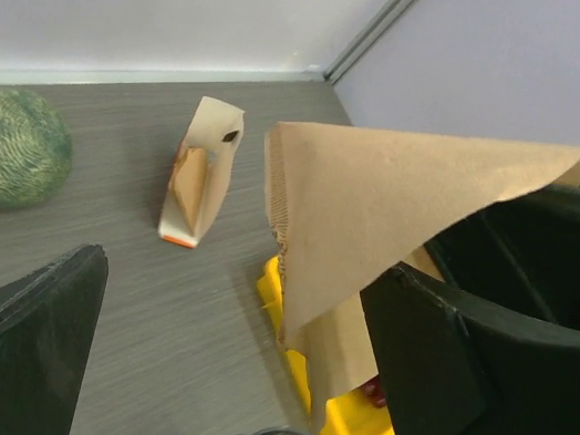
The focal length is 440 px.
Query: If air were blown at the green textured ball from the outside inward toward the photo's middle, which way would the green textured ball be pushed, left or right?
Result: Right
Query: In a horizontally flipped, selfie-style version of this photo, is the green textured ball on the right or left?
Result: Right
